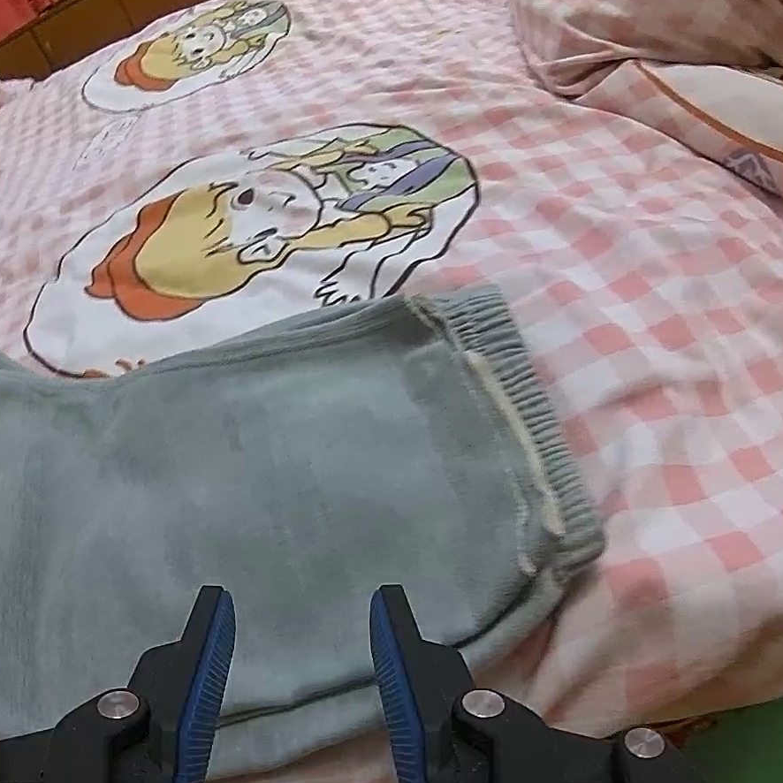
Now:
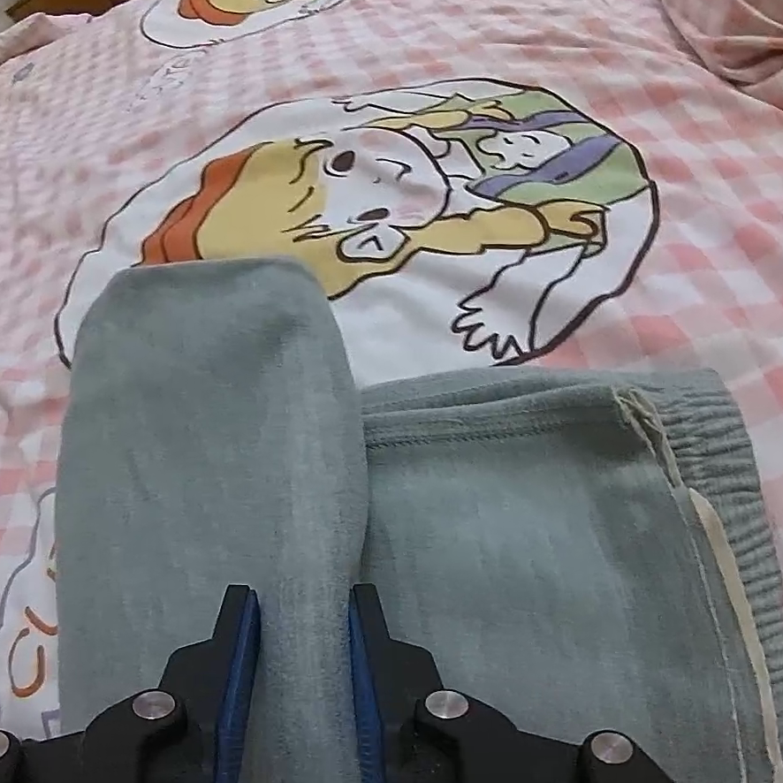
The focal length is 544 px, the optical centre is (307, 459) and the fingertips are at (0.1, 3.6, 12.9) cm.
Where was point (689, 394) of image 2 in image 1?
[469, 298]
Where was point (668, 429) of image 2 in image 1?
[453, 320]
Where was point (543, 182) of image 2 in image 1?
[393, 195]
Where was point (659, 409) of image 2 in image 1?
[445, 309]
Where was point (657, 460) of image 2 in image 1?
[442, 338]
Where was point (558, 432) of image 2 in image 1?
[374, 334]
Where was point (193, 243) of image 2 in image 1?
[133, 267]
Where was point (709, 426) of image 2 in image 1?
[482, 313]
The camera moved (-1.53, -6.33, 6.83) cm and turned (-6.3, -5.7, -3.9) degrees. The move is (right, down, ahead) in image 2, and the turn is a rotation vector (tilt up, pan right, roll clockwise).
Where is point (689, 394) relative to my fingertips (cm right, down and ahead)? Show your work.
Same point in image 1: (469, 298)
Lens distortion: noticeable, but triangulation still works here
Without the rotation = (469, 298) rotated by (6.3, 5.7, 3.9) degrees = (552, 237)
Parallax in y = 237 - 394 = -157 px
Pixels from centre = 237 - 459 = -222 px
Depth = (focal length · move down - pixels from centre · move ahead) / parallax = (544 · (-6.33) - (-222) · 6.83) / (-157) = (-3443.52 - (-1516.26)) / (-157) = -1927.26 / (-157) = 12.3 cm
Right of the camera ≈ 10.6 cm
Down from the camera ≈ -1.8 cm
Offset = (right, down, depth) - fingertips = (10.6, -1.8, 12.3) - (0.1, 3.6, 12.9) = (10.5, -5.4, -0.6) cm
Between the fingers? no
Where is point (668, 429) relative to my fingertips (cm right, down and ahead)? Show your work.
Same point in image 1: (453, 320)
Lens distortion: noticeable, but triangulation still works here
Without the rotation = (453, 320) rotated by (6.3, 5.7, 3.9) degrees = (531, 261)
Parallax in y = 261 - 429 = -168 px
Pixels from centre = 261 - 459 = -198 px
Depth = (focal length · move down - pixels from centre · move ahead) / parallax = (544 · (-6.33) - (-198) · 6.83) / (-168) = (-3443.52 - (-1352.34)) / (-168) = -2091.18 / (-168) = 12.4 cm
Right of the camera ≈ 9.8 cm
Down from the camera ≈ -0.8 cm
Offset = (right, down, depth) - fingertips = (9.8, -0.8, 12.4) - (0.1, 3.6, 12.9) = (9.7, -4.4, -0.5) cm
Between the fingers? no
